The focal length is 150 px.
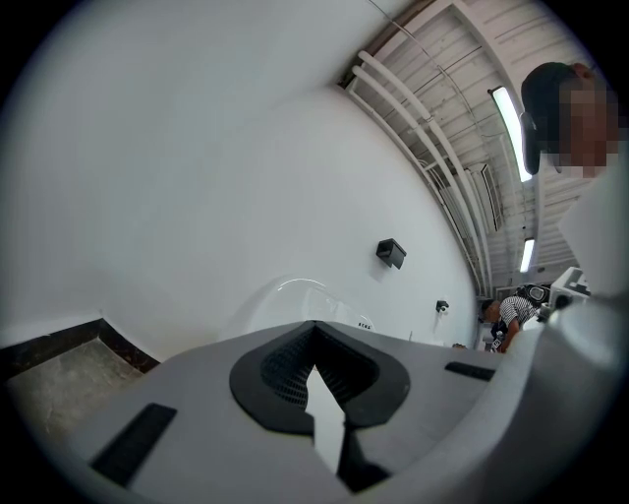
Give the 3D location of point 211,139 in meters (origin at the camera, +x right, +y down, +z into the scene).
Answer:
(-0.456, -0.495, 0.486)

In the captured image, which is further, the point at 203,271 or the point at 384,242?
the point at 384,242

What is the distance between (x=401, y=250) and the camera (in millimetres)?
831

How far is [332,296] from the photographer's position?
15.43 inches

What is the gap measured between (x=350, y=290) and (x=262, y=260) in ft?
1.46

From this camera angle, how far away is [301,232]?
25.52 inches

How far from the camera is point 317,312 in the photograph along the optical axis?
0.35 m

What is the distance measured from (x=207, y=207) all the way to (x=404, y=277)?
46.50 inches

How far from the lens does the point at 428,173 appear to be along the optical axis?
4.985 ft

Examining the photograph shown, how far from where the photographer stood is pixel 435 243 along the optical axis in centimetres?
130.2

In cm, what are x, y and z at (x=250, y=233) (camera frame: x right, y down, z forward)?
(-24.7, -6.5, 53.8)

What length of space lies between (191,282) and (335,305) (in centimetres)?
46.6

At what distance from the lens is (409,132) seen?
134.7cm

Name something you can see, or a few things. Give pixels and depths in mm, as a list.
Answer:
- toilet (295, 294): 322 mm

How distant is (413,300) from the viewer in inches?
37.39

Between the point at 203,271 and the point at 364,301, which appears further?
the point at 364,301

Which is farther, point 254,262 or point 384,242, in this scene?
point 384,242

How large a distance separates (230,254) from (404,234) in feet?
3.73
